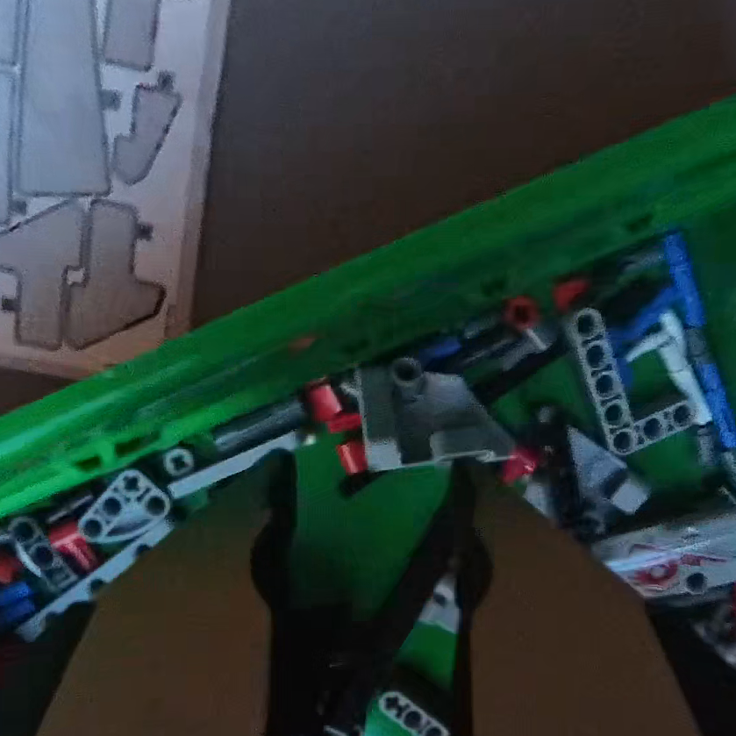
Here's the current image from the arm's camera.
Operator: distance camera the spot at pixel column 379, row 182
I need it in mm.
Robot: 188 mm
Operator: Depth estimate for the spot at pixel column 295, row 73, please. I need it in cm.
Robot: 18.7 cm
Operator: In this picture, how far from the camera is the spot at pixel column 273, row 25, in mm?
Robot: 187 mm
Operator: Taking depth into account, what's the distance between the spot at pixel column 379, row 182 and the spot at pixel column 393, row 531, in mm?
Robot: 88 mm
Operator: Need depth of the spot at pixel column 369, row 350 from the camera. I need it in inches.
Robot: 5.7 in
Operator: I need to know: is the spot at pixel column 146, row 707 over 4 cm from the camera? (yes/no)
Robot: yes
